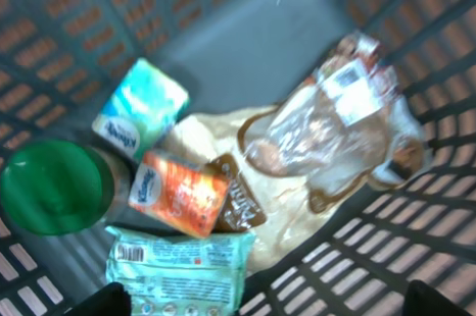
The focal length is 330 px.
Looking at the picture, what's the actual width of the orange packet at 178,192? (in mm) 53 mm
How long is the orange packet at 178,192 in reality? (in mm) 77 mm
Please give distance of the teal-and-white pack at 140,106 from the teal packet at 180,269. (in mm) 143 mm
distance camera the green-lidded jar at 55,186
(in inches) 8.6 in
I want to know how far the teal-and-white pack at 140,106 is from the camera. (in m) 0.279 m
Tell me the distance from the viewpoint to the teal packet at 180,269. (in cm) 28.5 cm
